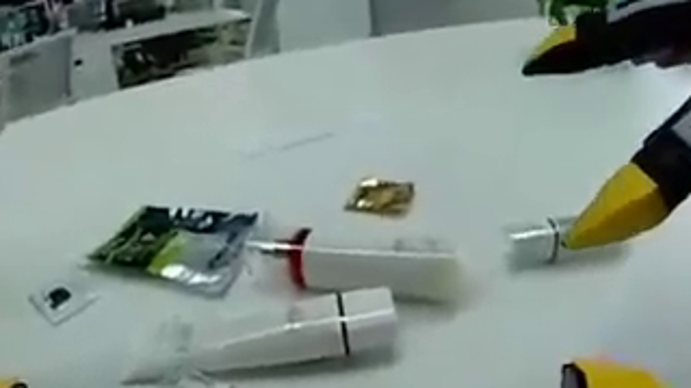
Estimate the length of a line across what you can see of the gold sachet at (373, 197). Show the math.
Actual span ≈ 6.5 cm
Opposite edges: (351, 197), (414, 197)
Span in the image = 414 − 351 = 63 px
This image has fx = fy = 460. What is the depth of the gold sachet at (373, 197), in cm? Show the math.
Depth = focal length × actual span ÷ span in the image = 460 × 6.5 ÷ 63 = 47.5 cm
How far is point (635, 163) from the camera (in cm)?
15.6
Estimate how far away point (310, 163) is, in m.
0.569
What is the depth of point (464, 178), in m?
0.486
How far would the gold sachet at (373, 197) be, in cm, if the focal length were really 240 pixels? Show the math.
Depth = focal length × actual span ÷ span in the image = 240 × 6.5 ÷ 63 = 24.8 cm
